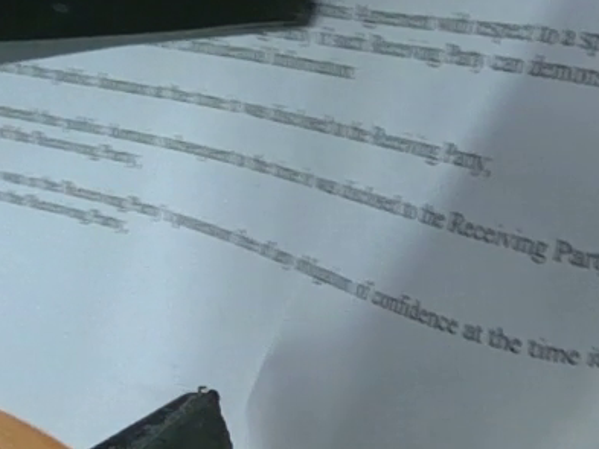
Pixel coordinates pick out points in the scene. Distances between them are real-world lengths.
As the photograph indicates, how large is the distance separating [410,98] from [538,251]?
0.03m

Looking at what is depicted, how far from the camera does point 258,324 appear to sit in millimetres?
183

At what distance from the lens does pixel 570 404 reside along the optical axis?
0.493ft

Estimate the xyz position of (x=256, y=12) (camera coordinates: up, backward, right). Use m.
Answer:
(0.031, -0.151, -0.005)

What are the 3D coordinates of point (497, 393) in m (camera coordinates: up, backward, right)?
(-0.028, -0.158, 0.033)

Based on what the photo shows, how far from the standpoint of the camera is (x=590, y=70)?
13.6cm

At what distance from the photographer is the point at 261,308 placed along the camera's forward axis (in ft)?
0.59

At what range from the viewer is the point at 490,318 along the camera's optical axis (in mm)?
155

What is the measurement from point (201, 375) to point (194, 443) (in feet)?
0.20

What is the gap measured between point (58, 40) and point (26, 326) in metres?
0.09

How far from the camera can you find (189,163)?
181 mm

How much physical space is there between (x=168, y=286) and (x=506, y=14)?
86 millimetres

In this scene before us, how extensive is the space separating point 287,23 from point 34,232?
0.08 meters

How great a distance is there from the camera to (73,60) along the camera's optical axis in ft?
0.62

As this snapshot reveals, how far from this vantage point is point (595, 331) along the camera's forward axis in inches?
5.71

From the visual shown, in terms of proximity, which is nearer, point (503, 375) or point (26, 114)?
point (503, 375)

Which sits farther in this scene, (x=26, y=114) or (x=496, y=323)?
(x=26, y=114)

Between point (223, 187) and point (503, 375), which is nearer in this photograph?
point (503, 375)

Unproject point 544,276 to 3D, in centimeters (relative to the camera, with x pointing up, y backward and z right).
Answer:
(-0.8, -14.8, 3.8)

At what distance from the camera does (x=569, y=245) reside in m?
0.14

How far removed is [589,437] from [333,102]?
6.8 centimetres
